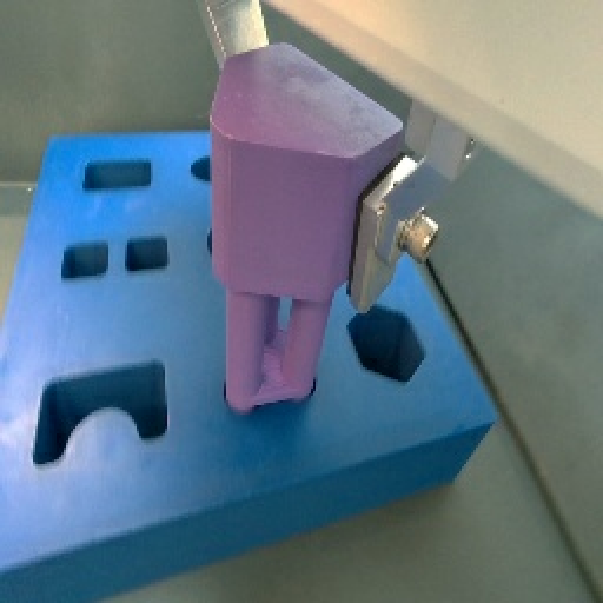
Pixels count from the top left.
Tell me the distance from the camera to the spot at 38,533.
Along the camera's viewing axis, the spot at 38,533 is 12.8 cm out.
in the picture how much farther away the spot at 62,62 is than the spot at 260,199
With the spot at 260,199 set to zero depth, the spot at 62,62 sits at 18.7 cm.
The spot at 118,45 — depth?
Looking through the camera, the spot at 118,45 is about 29.7 cm away.
I want to know how far the spot at 154,60 is from the camera.
The estimated depth of the spot at 154,60 from the camera is 30.7 cm.
Please tell me the depth of the spot at 41,321 as seen from the camera.
The camera sees the spot at 41,321 at a depth of 17.7 cm.
what depth is the spot at 333,502 at
The photo places the spot at 333,502 at a depth of 17.7 cm.
The spot at 154,60 to the spot at 41,321, how far?
In the real scene, the spot at 154,60 and the spot at 41,321 are separated by 20.6 cm, point to point.
